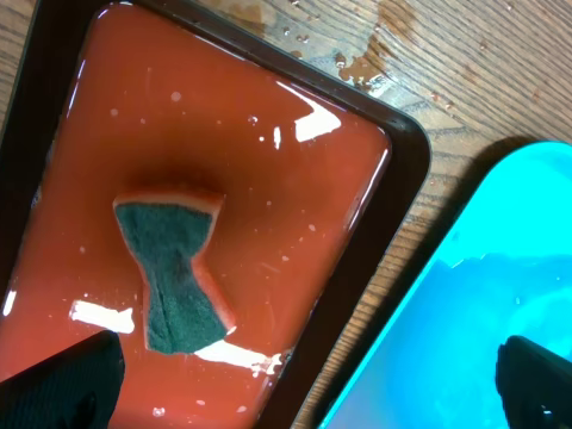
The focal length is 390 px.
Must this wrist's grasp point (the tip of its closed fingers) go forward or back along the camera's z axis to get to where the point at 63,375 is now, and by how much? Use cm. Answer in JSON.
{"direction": "back", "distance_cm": 1.9}

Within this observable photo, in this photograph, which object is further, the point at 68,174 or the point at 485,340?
the point at 485,340

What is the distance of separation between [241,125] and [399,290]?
0.15m

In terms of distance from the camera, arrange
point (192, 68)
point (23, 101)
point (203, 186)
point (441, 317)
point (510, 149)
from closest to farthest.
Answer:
point (23, 101), point (192, 68), point (203, 186), point (510, 149), point (441, 317)

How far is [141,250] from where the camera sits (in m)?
0.20

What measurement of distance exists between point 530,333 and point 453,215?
0.417 ft

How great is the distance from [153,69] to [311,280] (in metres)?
0.15

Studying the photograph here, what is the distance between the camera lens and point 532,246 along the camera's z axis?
26.7 cm

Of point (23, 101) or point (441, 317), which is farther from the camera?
point (441, 317)

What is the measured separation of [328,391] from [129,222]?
187 millimetres

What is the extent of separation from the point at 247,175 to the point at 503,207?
0.17 meters

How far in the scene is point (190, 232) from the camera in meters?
0.20

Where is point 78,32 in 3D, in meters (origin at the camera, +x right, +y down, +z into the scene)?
(-0.097, -0.085, 0.187)

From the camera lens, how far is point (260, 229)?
23.5 centimetres

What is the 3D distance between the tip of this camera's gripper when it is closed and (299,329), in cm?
17.1

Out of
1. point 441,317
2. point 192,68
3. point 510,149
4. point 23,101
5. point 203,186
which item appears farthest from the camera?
point 441,317

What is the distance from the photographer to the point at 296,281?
9.80 inches

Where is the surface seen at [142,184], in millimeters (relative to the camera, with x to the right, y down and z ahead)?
(-79, -17, 218)

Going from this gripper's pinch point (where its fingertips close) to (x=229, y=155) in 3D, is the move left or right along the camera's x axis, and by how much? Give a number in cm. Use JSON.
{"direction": "left", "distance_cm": 3.7}

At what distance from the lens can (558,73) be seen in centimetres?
23.4

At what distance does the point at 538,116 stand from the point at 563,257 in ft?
0.36

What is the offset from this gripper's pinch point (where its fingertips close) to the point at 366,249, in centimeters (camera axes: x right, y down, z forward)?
(4.2, -1.3, 13.2)

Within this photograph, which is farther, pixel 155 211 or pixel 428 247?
pixel 428 247

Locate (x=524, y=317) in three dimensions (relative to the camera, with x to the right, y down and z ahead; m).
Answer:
(0.184, 0.080, 0.285)

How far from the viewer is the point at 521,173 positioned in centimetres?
24.8

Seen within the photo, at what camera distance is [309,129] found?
220 millimetres

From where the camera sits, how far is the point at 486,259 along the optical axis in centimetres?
26.5
